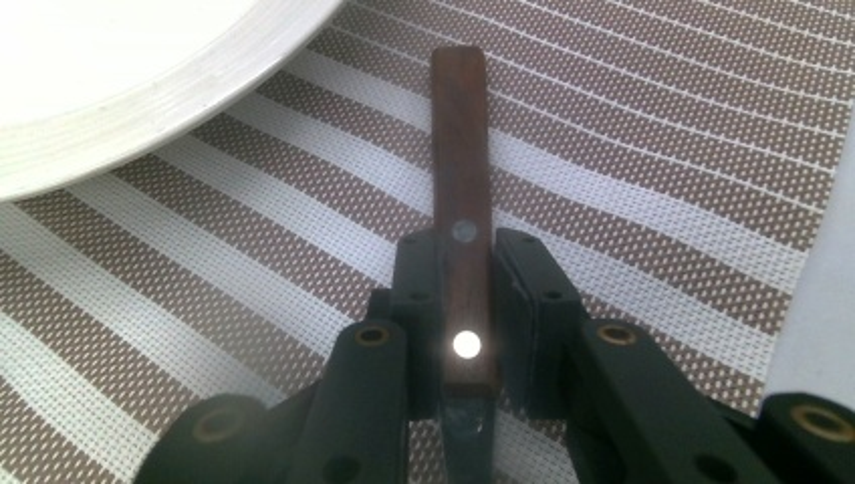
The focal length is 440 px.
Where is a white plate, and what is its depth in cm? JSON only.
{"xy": [124, 69], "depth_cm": 13.7}
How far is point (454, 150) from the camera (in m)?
0.103
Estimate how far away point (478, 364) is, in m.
0.084
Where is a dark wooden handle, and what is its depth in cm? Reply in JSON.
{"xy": [458, 73], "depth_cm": 11.3}
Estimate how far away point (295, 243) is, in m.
0.117
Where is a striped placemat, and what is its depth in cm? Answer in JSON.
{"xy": [194, 267], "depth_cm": 11.6}
